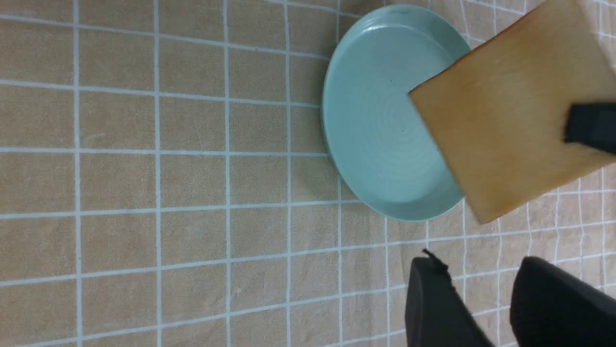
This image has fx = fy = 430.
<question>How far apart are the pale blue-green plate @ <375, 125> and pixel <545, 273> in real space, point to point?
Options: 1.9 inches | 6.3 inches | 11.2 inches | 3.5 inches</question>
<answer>11.2 inches</answer>
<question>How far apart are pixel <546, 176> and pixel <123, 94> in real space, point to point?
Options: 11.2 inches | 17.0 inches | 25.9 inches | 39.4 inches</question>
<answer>11.2 inches</answer>
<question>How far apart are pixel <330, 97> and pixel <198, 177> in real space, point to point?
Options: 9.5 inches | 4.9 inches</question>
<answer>4.9 inches</answer>
